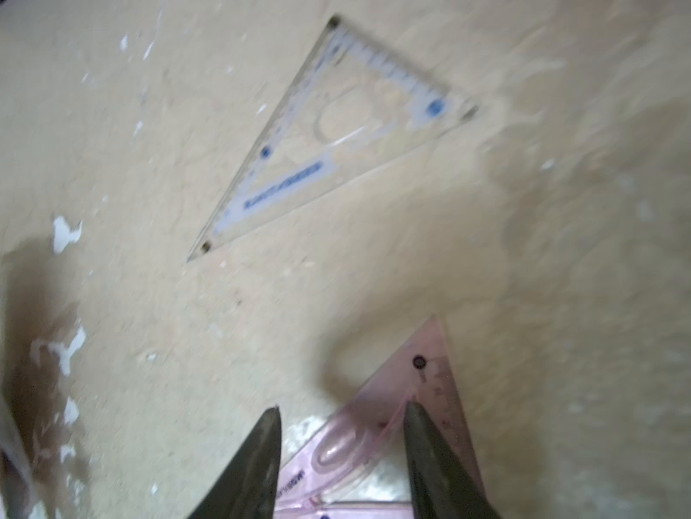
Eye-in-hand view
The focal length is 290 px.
- Left/right offset of the pink triangle ruler located at x=435, y=359 with respect to the end effector, in cm? No need to be exact.
= 3 right
- In the direction the gripper is pointing, how far off is the pink triangle ruler located at x=435, y=359, in cm? No need to be exact. Just the number.
= 1
